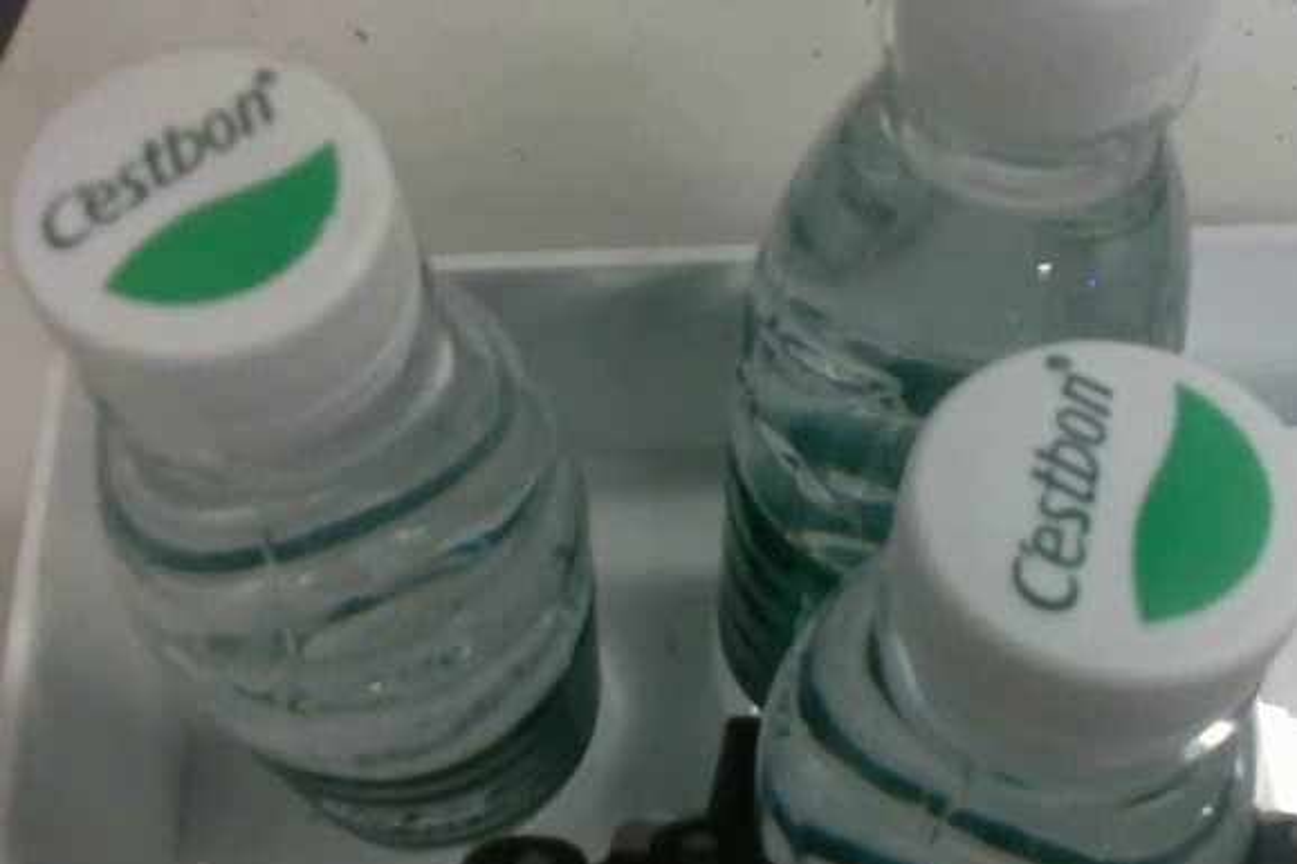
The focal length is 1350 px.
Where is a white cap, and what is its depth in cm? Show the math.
Pixel: (216, 252)
Edge pixels: (127, 69), (320, 432)
Size in pixels = sqrt((320 - 127)^2 + (432 - 69)^2) = 411 px
Actual size ≈ 3.6 cm
Depth = focal length * actual size / size in pixels = 1350 * 3.6 / 411 = 11.8 cm
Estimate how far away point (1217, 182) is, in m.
0.362
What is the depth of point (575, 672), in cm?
22.0
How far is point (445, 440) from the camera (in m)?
0.150
